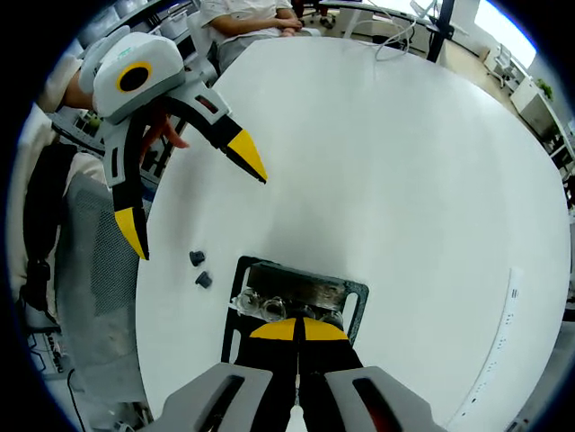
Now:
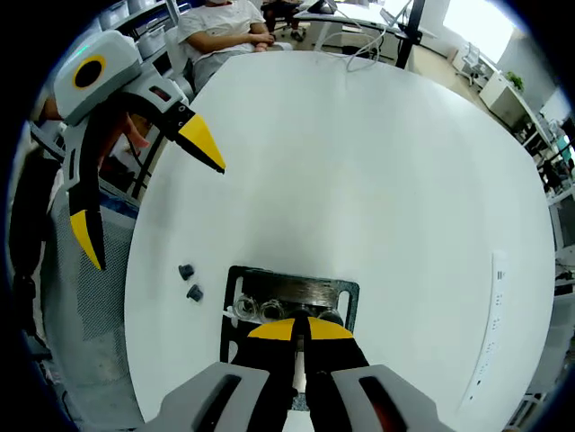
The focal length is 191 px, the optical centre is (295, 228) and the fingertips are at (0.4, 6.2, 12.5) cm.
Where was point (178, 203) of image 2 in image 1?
[197, 190]
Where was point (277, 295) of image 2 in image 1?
[282, 292]
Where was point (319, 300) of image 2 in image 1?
[323, 302]
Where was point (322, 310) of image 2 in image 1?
[325, 313]
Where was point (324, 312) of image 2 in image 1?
[327, 315]
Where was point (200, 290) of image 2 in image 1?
[210, 277]
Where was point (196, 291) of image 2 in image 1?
[205, 278]
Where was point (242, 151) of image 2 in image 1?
[265, 141]
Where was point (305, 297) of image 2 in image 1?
[310, 297]
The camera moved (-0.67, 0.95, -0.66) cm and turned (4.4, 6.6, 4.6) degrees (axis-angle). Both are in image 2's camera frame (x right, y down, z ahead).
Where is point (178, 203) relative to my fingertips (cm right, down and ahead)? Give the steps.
In image 1: (197, 190)
Lens distortion: too large to triangulate
Depth ≈ 21.8 cm
Right of the camera ≈ -15.7 cm
Down from the camera ≈ -3.2 cm
From the fingertips = (right, down, depth) − fingertips = (-15.7, -3.2, 21.8) − (0.4, 6.2, 12.5) = (-16.1, -9.4, 9.3) cm
Between the fingers? no
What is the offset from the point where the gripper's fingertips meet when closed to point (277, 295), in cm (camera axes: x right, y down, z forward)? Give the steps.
In image 1: (282, 292)
Lens distortion: small
With the camera's turn undone = (282, 292) rotated by (-4.4, -6.6, -4.6) degrees = (265, 312)
Parallax in y = 312 − 295 = 17 px
Pixels from centre = 312 − 228 = 84 px
Depth = (focal length × move down − pixels from centre × move ahead) ÷ parallax = (191 × 0.95 − 84 × (-0.66)) ÷ 17 = (181.45 − (-55.44)) ÷ 17 = 236.89 ÷ 17 = 13.9 cm
Right of the camera ≈ -1.4 cm
Down from the camera ≈ 5.2 cm
From the fingertips = (right, down, depth) − fingertips = (-1.4, 5.2, 13.9) − (0.4, 6.2, 12.5) = (-1.8, -1.0, 1.4) cm
Between the fingers? maybe
